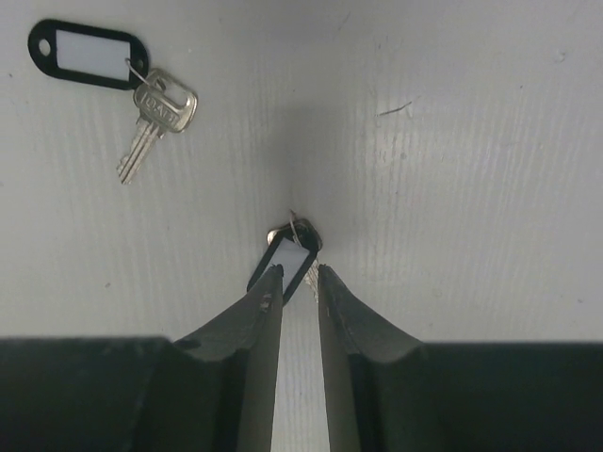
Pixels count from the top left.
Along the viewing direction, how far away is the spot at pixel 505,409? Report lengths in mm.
Approximately 30 millimetres
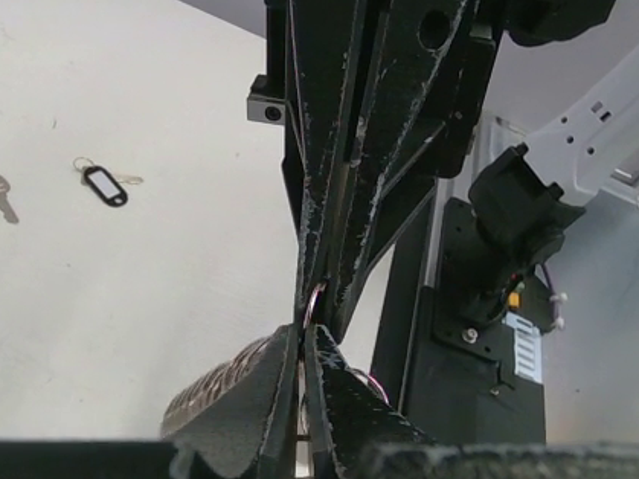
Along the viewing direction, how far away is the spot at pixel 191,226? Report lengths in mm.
Approximately 536 millimetres
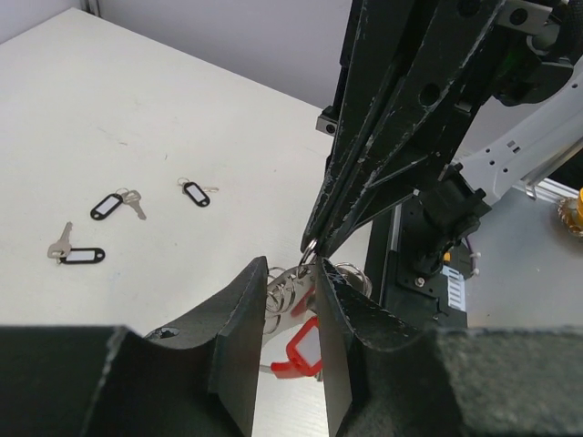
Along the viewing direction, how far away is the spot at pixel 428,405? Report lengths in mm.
Approximately 35 millimetres
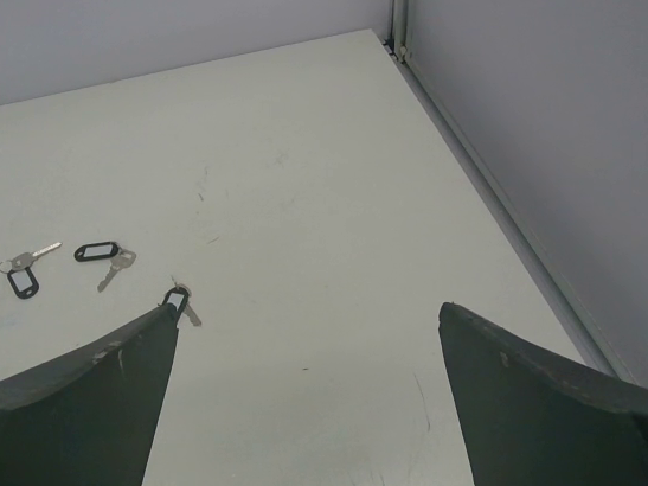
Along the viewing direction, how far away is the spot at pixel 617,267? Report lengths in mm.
Approximately 402 millimetres
